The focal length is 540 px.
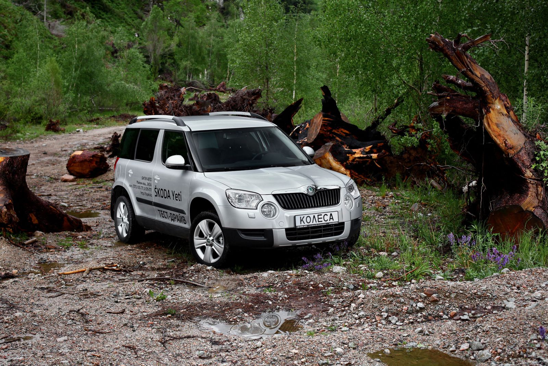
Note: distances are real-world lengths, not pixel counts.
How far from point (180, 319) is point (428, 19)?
31.2 ft

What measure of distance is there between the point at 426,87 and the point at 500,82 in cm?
202

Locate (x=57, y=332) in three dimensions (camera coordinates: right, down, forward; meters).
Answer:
(-1.98, 1.36, 4.93)

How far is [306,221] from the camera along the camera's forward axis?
6.50m

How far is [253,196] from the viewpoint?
6.46m

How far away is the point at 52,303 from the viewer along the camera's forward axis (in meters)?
5.82

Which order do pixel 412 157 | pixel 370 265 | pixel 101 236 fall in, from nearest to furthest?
pixel 370 265 → pixel 101 236 → pixel 412 157

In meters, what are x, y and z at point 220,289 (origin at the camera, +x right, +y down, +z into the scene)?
(-0.61, 1.21, 6.13)

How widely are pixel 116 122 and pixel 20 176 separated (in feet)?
90.4

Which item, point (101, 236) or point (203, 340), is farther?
point (101, 236)

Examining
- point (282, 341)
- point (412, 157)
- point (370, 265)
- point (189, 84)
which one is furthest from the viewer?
point (189, 84)

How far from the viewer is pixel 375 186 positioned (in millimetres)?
12180

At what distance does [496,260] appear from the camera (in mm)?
6211

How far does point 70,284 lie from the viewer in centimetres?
661

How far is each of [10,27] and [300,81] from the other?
36.3 m

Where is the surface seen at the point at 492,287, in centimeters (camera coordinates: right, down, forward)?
(217, 104, 536)

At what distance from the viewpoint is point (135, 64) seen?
4484cm

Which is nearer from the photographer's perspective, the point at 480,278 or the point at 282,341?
the point at 282,341

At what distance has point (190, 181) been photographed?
7.12 m

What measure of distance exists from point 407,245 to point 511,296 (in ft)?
7.00

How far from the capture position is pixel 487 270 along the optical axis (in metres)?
6.02

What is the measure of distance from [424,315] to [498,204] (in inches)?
105

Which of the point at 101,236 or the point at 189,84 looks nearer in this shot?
the point at 101,236
